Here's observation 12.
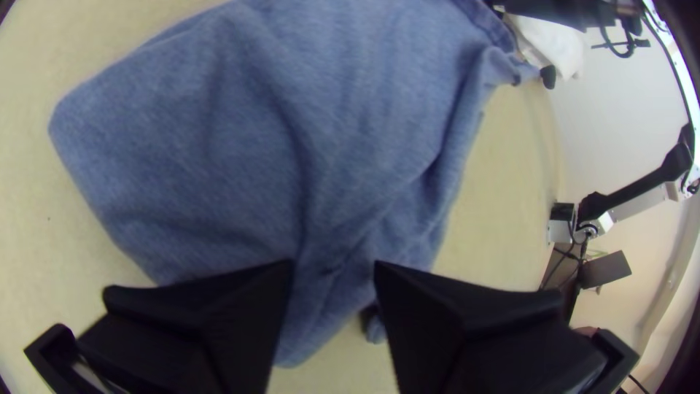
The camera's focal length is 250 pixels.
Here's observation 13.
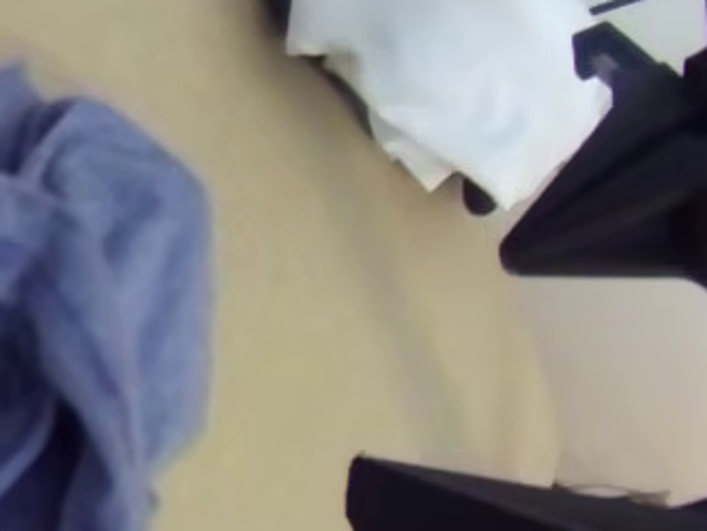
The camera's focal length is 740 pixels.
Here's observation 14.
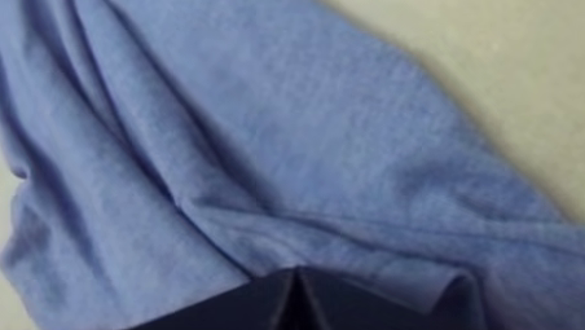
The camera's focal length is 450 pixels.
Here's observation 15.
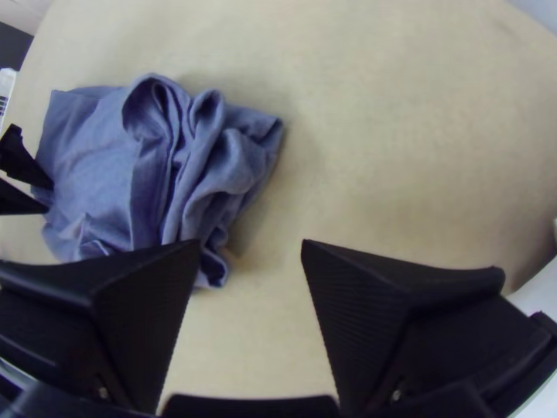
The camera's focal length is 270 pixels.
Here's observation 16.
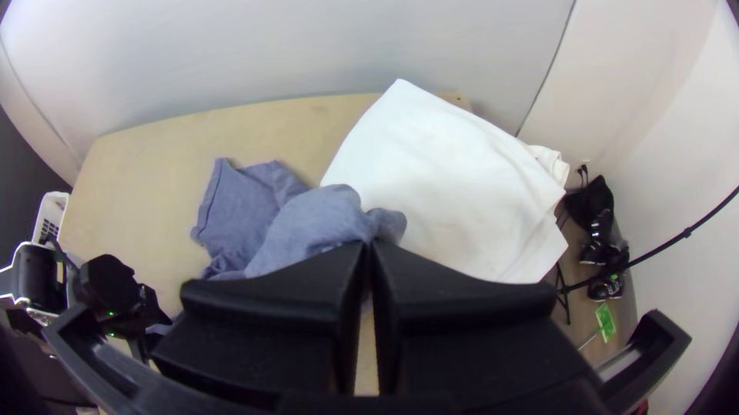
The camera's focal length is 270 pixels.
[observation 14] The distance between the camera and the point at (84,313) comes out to 0.149 m.
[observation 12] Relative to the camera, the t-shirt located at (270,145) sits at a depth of 0.100 m.
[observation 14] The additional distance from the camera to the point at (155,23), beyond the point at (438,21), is 0.031 m.
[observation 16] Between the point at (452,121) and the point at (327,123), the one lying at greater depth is the point at (327,123).
